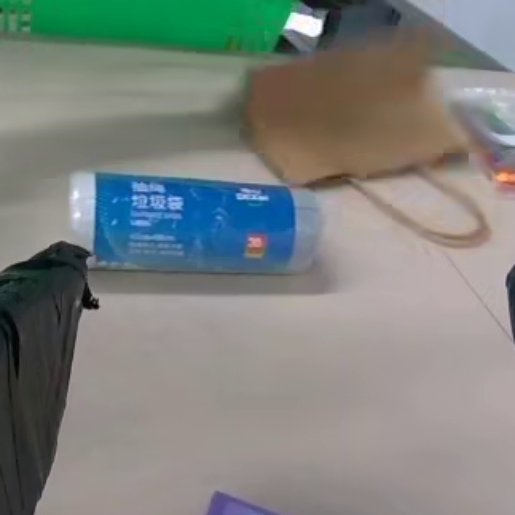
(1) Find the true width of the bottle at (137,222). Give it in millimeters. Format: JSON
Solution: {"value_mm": 51}
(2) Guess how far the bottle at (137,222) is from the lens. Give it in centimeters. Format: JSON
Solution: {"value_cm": 33}
